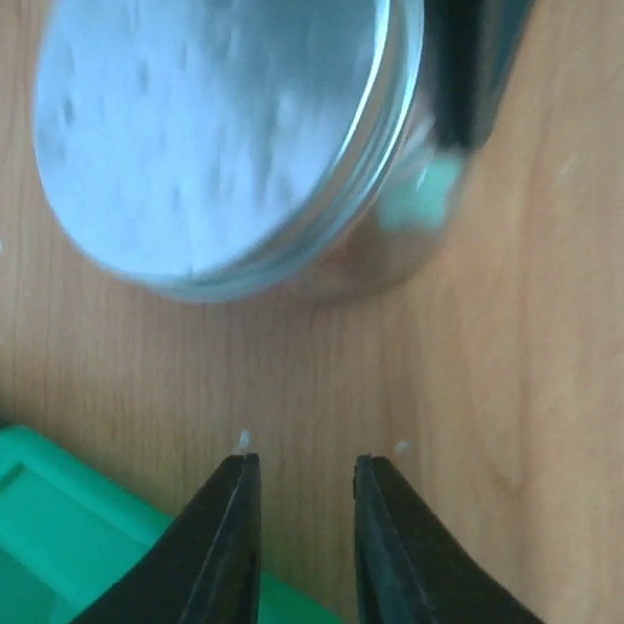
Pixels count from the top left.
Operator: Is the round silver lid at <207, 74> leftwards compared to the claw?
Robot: yep
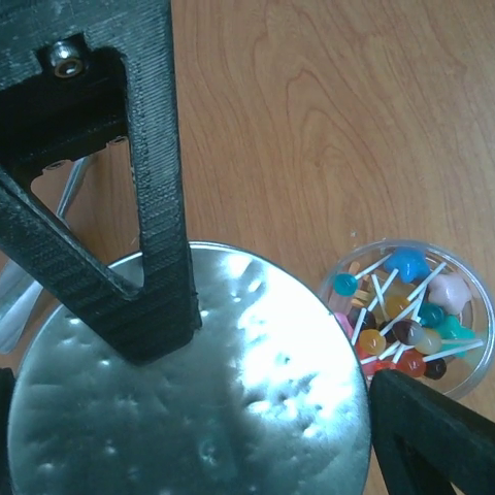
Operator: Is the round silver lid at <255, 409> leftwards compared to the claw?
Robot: nope
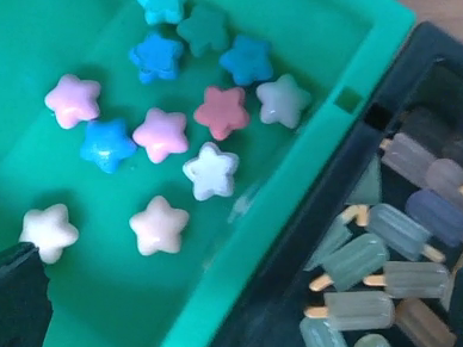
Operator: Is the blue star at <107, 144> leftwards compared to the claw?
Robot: yep
